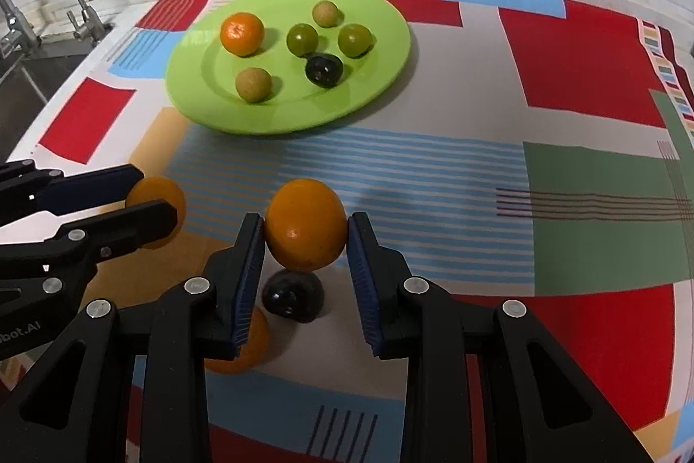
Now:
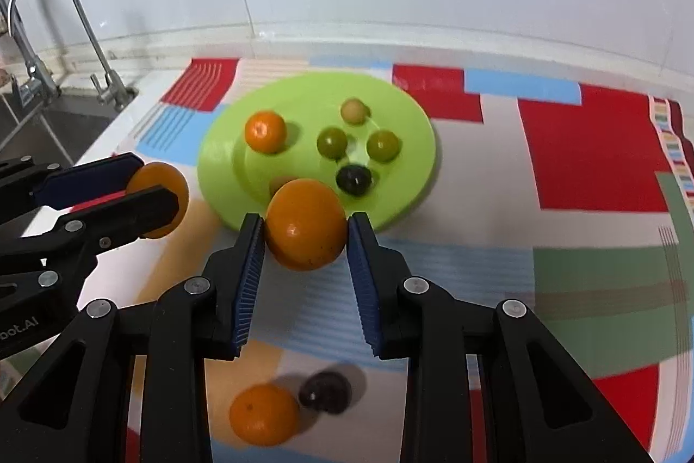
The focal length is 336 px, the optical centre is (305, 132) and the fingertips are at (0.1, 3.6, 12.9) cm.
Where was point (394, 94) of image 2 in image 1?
out of view
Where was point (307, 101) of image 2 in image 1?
[279, 7]
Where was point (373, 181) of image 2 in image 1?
[345, 72]
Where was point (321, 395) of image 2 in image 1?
[287, 295]
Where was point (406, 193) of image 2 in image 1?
[380, 83]
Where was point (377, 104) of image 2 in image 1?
[350, 7]
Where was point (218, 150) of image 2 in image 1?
[188, 58]
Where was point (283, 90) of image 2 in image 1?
[255, 0]
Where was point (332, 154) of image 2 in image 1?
[303, 52]
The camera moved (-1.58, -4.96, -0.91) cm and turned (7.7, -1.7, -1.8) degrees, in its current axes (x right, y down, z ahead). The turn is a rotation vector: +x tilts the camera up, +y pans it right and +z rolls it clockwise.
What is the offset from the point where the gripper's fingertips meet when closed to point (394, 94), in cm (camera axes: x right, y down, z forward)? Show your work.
In image 1: out of view, so can't triangulate
Depth by eye ~ 33.4 cm
Right of the camera ~ 9.1 cm
Down from the camera ~ -3.8 cm
From the fingertips = (right, down, depth) - fingertips = (9.1, -3.8, 33.4) - (0.1, 3.6, 12.9) = (9.0, -7.4, 20.5) cm
Between the fingers? no
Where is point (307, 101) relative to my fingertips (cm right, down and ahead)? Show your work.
In image 1: (279, 7)
Lens distortion: too large to triangulate
Depth by eye ~ 36.3 cm
Right of the camera = (x - centre x) * depth / focal length = (307 - 305) * 36.3 / 336 = 0.2 cm
Down from the camera = (y - centre y) * depth / focal length = (101 - 132) * 36.3 / 336 = -3.3 cm
From the fingertips = (right, down, depth) - fingertips = (0.2, -3.3, 36.3) - (0.1, 3.6, 12.9) = (0.1, -6.9, 23.4) cm
Between the fingers? no
